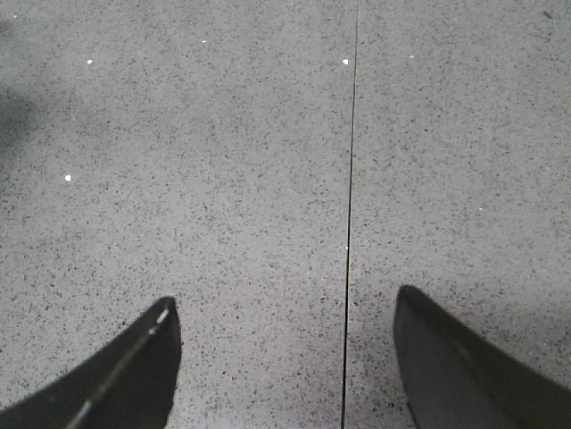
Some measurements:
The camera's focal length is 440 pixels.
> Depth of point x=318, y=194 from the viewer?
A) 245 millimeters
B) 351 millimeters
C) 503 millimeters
B
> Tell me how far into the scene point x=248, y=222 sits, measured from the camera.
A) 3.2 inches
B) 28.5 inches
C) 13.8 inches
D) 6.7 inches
C
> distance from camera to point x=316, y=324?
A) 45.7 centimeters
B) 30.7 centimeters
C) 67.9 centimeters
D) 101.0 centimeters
B
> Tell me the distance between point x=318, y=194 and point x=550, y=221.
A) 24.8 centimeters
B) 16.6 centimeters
B
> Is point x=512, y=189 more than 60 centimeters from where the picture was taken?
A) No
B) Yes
A
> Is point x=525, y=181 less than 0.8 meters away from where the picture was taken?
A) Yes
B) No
A
